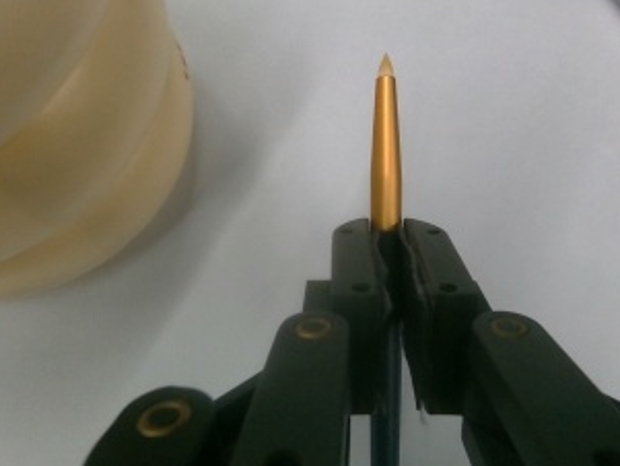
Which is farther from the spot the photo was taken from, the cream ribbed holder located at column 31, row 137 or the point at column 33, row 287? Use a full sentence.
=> Of the cream ribbed holder located at column 31, row 137 and the point at column 33, row 287, the one farther from the camera is the point at column 33, row 287.
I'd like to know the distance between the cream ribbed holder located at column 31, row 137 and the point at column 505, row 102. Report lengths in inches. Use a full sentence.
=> The Euclidean distance from the cream ribbed holder located at column 31, row 137 to the point at column 505, row 102 measures 5.8 in.
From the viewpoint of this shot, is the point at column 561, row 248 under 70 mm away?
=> No.
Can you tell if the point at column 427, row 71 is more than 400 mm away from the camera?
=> No.
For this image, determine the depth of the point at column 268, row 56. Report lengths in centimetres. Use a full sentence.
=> The point at column 268, row 56 lies at roughly 15.3 cm from the camera.
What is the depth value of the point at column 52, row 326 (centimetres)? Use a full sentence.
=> From the lens, the point at column 52, row 326 is about 13.0 cm away.
